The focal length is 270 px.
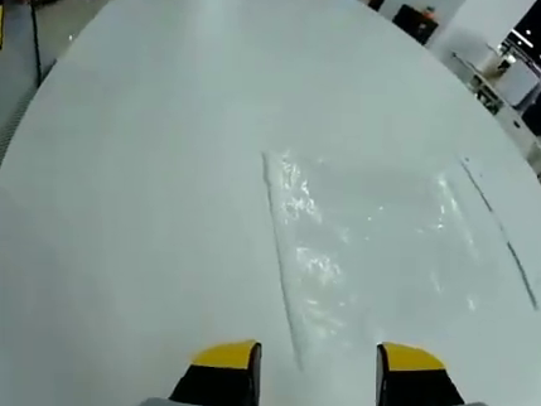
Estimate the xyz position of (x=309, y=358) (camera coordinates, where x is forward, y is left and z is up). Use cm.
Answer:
(13.8, -2.0, -9.2)

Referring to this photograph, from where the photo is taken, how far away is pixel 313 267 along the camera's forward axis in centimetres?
17.5

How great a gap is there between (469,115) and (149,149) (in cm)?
72.4

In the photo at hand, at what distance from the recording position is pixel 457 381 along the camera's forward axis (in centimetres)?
14.1

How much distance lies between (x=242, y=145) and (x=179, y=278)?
0.121 m

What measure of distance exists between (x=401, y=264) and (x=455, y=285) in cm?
7.1

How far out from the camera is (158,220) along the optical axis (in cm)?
16.4

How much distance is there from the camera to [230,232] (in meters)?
0.174

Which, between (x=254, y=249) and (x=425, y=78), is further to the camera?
(x=425, y=78)

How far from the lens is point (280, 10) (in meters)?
0.513

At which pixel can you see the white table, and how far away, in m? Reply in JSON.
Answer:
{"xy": [127, 221], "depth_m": 0.158}

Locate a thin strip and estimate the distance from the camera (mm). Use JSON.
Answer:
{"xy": [521, 269], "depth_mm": 247}

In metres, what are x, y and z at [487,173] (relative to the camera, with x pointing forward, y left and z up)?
(0.364, -0.387, 0.062)

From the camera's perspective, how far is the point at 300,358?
5.40 inches

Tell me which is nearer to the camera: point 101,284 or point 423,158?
point 101,284

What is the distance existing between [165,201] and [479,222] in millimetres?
355

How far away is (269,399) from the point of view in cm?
11.9

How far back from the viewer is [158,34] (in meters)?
0.310
